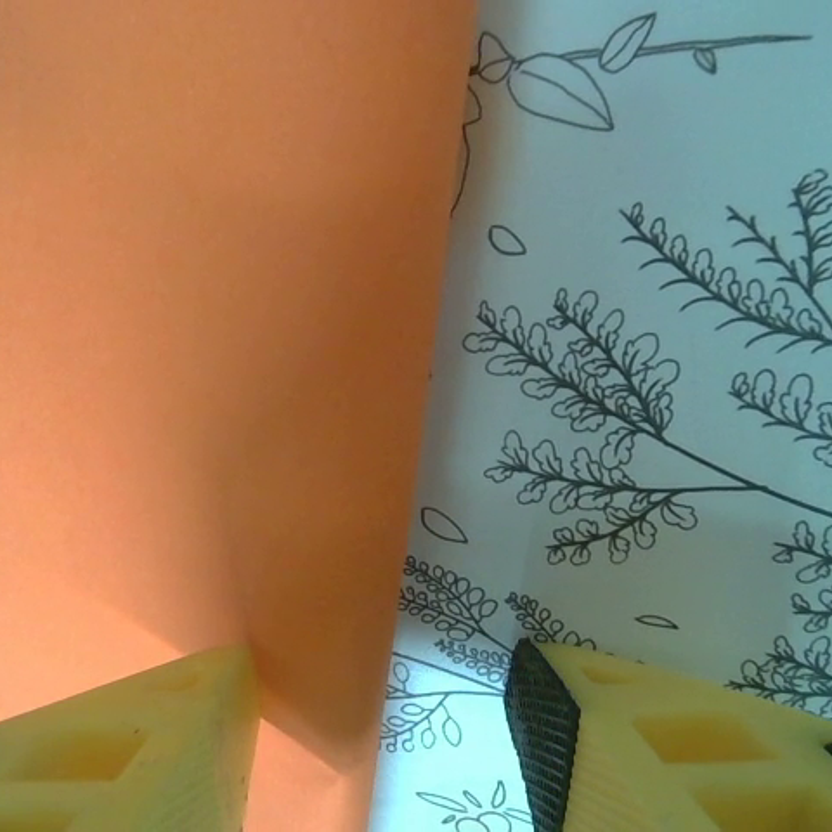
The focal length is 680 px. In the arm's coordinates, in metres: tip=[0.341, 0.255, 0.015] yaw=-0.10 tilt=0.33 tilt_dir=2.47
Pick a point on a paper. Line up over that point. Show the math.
Paper: at (666, 477)
Going straight down, the gripper lands at: (396, 666)
Gap right in the picture ≈ 0.032 m
Gap up in the picture ≈ 0.030 m
Picture right, in the arm's axes = (cos(yaw), sin(yaw)) = (cos(-0.10), sin(-0.10)) = (0.995, -0.100)
Picture up, in the arm's axes = (-sin(yaw), cos(yaw)) = (0.100, 0.995)
Move = gap right × picture right + gap up × picture up = 0.032 × (0.995, -0.100) + 0.030 × (0.100, 0.995) = (0.035, 0.027) m
Target = tip + move = (0.341, 0.255) + (0.035, 0.027) = (0.376, 0.282) m
Length of the move = √(0.035² + 0.027²) = 0.044 m
Lined up before moving (within 0.02 m)? 0.044 ≥ 0.02, so no
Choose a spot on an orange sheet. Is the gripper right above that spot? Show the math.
Orange sheet: at (149, 224)
Going straight down, the gripper lands at: (396, 666)
Gap right in the picture ≈ -0.030 m
Gap up in the picture ≈ 0.060 m
Picture right, in the arm's axes = (cos(yaw), sin(yaw)) = (cos(-0.10), sin(-0.10)) = (0.995, -0.100)
Picture up, in the arm's axes = (-sin(yaw), cos(yaw)) = (0.100, 0.995)
Move = gap right × picture right + gap up × picture up = -0.030 × (0.995, -0.100) + 0.060 × (0.100, 0.995) = (-0.024, 0.063) m
Target = tip + move = (0.341, 0.255) + (-0.024, 0.063) = (0.317, 0.318) m
Length of the move = √((-0.024)² + 0.063²) = 0.067 m
Lined up (within 0.02 m)? 0.067 ≥ 0.02, so no
